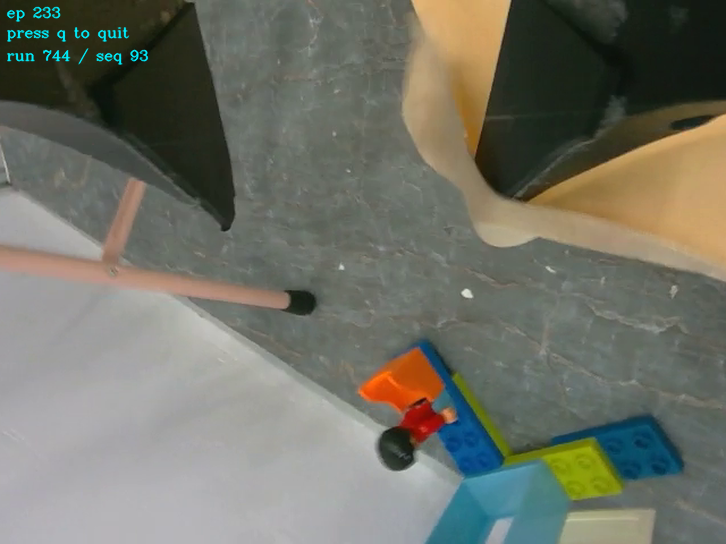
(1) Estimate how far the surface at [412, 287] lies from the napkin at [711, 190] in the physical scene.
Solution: 174 mm
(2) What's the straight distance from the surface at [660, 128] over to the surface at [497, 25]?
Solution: 192 mm
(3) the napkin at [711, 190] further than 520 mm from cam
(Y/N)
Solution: N
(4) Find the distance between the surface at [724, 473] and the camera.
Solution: 267 mm
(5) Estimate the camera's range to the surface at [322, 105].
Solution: 323 mm
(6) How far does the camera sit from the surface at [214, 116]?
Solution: 128 mm
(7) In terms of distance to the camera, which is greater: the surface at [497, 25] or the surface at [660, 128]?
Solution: the surface at [497, 25]
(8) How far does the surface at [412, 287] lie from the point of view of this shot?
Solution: 337 mm
